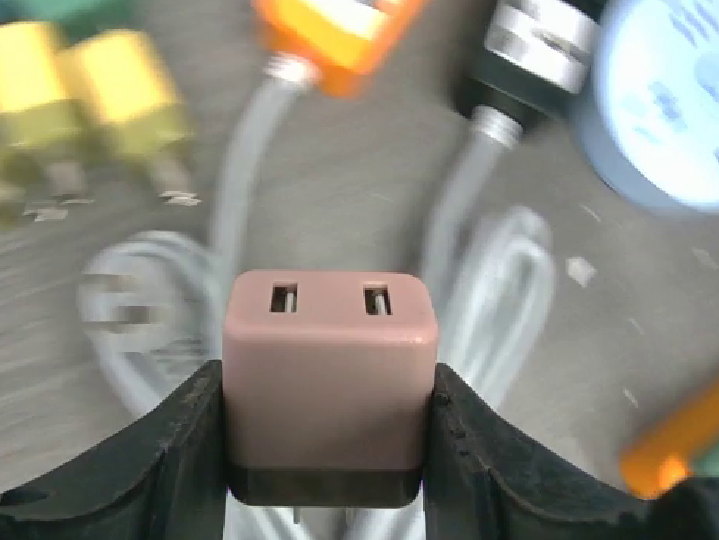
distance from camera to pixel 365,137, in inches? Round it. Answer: 11 inches
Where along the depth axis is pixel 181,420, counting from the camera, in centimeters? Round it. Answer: 10 centimeters
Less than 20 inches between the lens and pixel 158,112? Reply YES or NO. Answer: YES
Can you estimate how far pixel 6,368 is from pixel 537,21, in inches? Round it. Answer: 10 inches
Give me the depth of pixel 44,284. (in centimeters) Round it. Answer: 25 centimeters
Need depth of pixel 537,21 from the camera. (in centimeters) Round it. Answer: 27 centimeters
